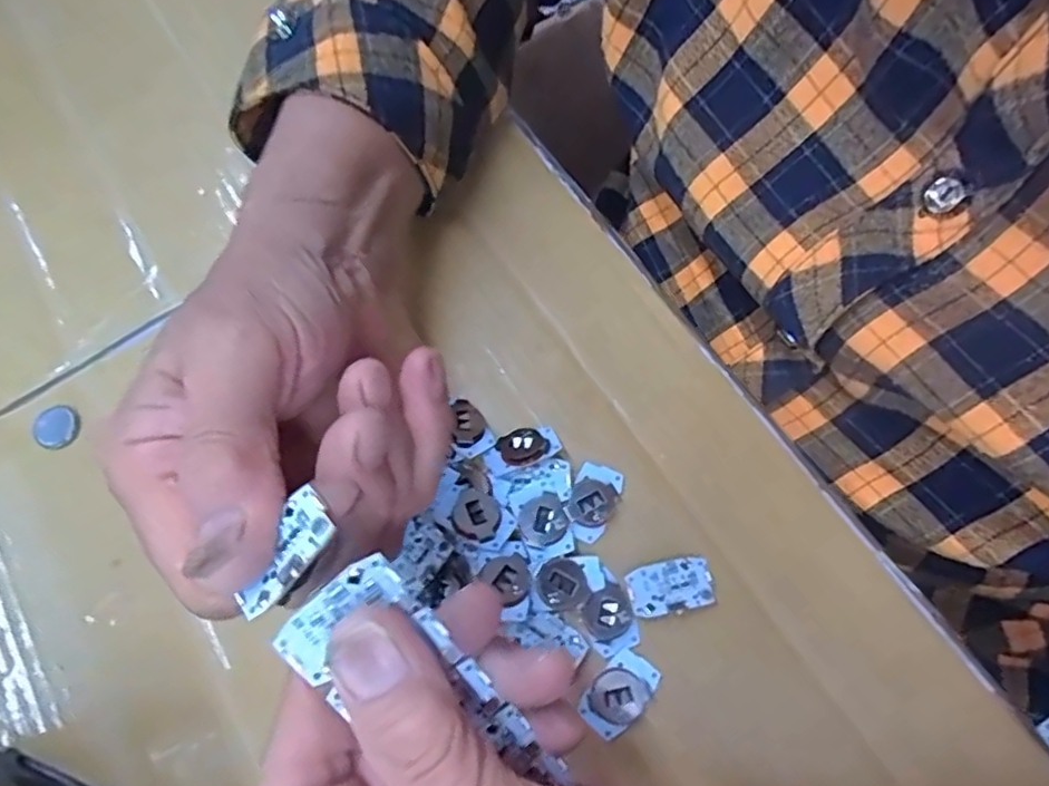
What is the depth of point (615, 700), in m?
0.23
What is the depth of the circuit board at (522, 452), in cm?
25.9
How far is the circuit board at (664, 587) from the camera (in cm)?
23.8
